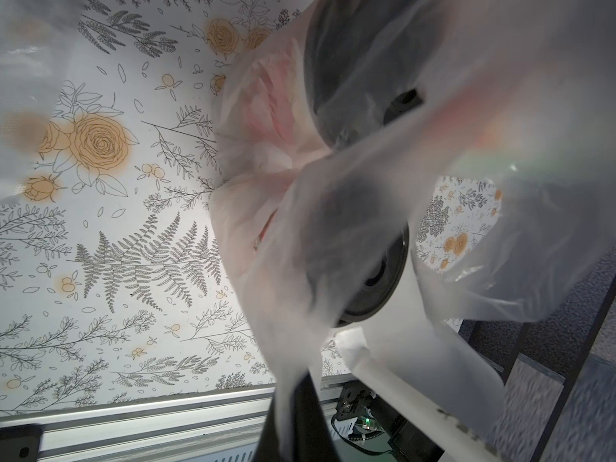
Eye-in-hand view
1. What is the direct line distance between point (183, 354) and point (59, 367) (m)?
About 0.11 metres.
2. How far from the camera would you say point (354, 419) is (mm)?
About 502 millimetres.
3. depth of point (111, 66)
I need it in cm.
About 20 centimetres.
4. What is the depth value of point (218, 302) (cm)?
About 30 centimetres.
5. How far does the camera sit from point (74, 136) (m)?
About 0.20 metres.
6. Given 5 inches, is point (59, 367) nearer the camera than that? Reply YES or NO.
NO.
